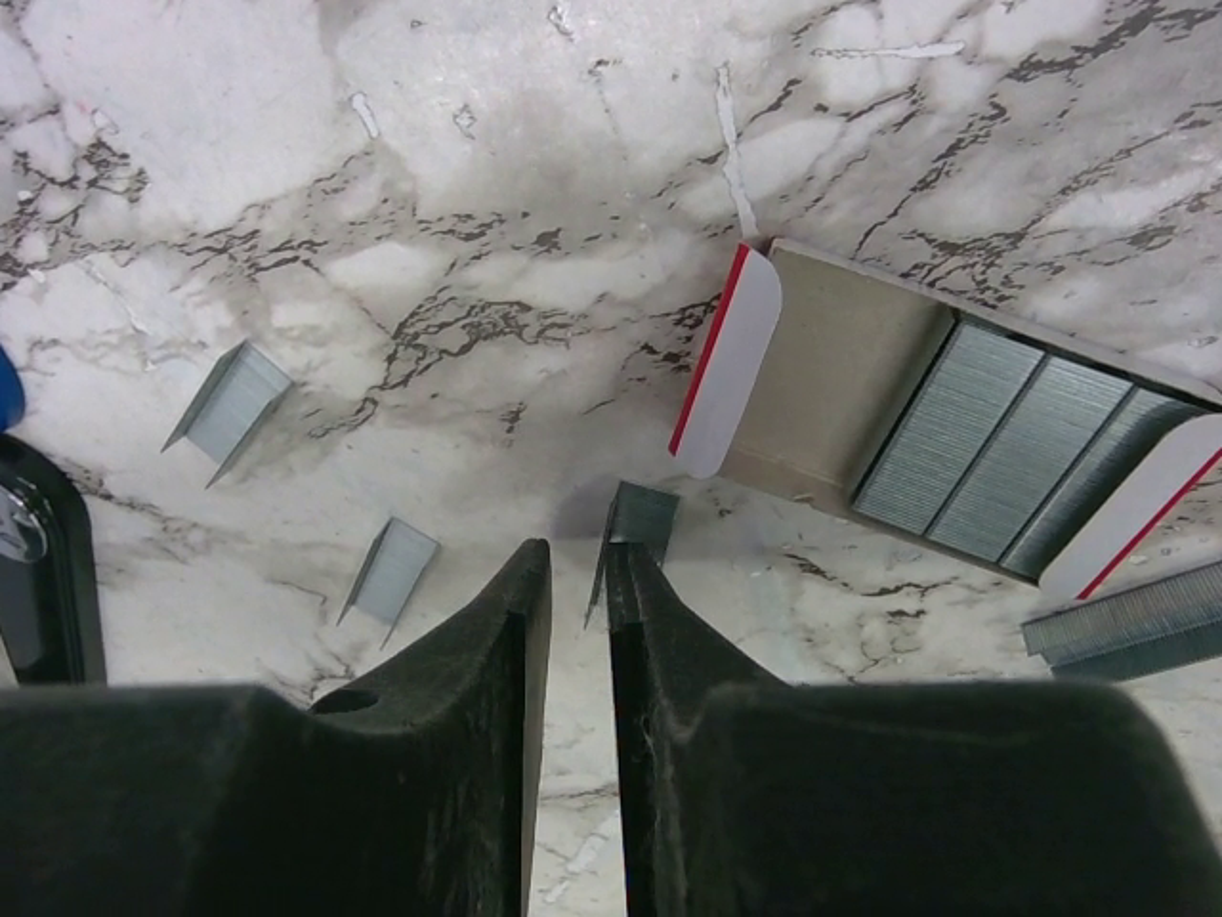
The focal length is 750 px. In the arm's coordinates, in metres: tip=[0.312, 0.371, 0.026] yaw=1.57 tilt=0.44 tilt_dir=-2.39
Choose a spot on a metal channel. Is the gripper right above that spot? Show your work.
Metal channel: at (982, 371)
Where the gripper would land: (591, 533)
Error right in the picture ≈ 0.062 m
Error up in the picture ≈ 0.049 m
Picture right, in the arm's axes = (cos(yaw), sin(yaw)) = (cos(1.57), sin(1.57)) = (0.001, 1.000)
Picture up, in the arm's axes = (-sin(yaw), cos(yaw)) = (-1.000, 0.001)
Move = error right × picture right + error up × picture up = 0.062 × (0.001, 1.000) + 0.049 × (-1.000, 0.001) = (-0.049, 0.062) m
Target = tip + move = (0.312, 0.371) + (-0.049, 0.062) = (0.263, 0.433) m
Distance to move = √((-0.049)² + 0.062²) = 0.079 m
Lined up (within 0.02 m)? 0.079 ≥ 0.02, so no
